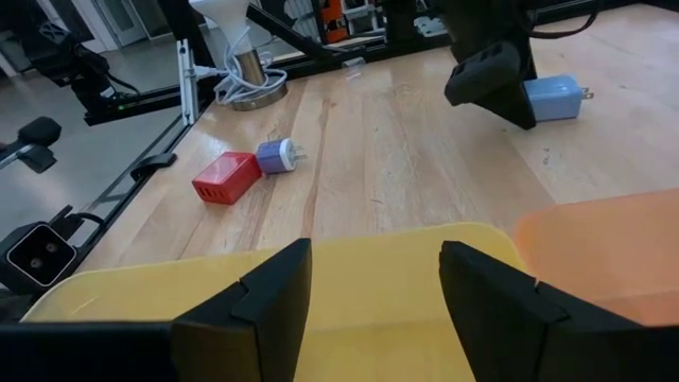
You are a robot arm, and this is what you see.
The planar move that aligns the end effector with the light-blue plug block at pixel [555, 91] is 18.9 cm to the right and 3.3 cm up.
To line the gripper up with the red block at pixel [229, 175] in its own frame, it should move 12.1 cm to the left and 4.6 cm down.
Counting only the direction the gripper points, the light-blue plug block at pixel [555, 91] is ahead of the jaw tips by 23.8 cm.
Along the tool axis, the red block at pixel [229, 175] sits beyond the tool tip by 22.5 cm.
